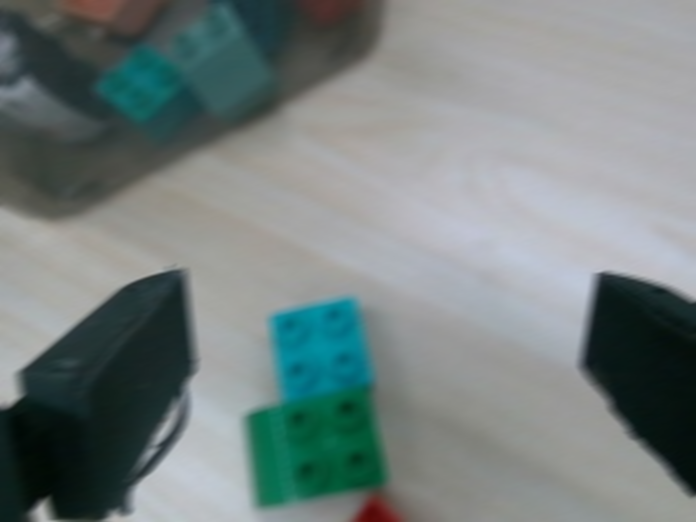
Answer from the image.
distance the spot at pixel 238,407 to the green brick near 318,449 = 4.2 centimetres
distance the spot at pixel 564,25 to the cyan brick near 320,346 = 20.1 centimetres
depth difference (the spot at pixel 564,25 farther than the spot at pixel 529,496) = 7.3 centimetres
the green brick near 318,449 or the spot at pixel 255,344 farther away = The spot at pixel 255,344
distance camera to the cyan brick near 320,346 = 16.6 centimetres
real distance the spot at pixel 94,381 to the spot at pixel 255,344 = 12.8 centimetres
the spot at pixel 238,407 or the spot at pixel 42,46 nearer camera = The spot at pixel 42,46
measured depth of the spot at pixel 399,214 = 20.4 centimetres
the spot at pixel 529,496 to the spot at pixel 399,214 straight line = 11.7 centimetres
